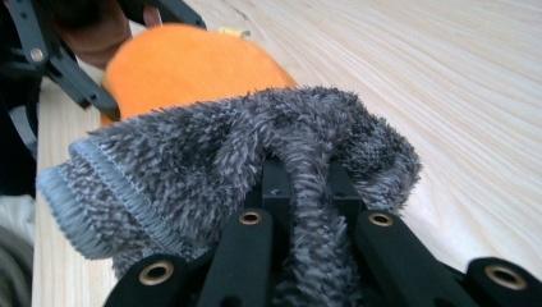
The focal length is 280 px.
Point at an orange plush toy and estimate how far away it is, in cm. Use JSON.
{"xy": [183, 65], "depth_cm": 12.0}
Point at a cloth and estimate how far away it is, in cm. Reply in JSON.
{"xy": [146, 192], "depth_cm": 7.9}
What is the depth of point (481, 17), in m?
0.307
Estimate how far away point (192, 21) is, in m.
0.150
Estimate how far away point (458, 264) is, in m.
0.152
